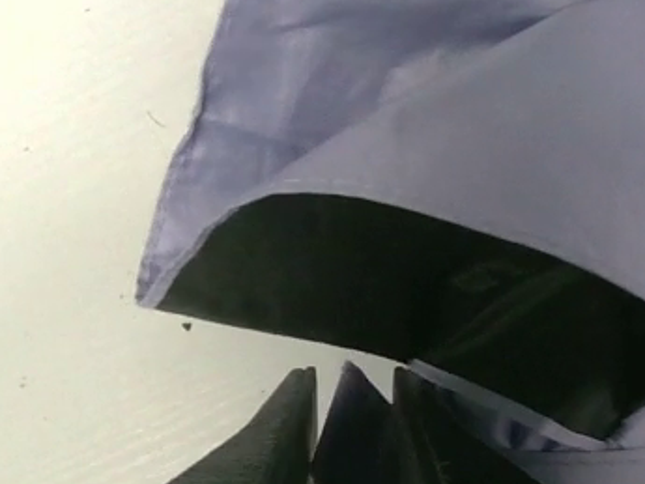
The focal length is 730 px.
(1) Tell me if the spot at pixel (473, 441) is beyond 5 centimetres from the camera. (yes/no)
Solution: Yes
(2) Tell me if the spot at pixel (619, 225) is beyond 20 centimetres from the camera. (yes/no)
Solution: No
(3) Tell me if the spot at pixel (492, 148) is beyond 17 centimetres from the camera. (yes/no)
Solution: No
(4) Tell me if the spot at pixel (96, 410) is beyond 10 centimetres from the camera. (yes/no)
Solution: Yes
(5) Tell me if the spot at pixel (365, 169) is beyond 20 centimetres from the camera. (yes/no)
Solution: No
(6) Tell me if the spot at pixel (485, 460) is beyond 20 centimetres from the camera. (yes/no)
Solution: No
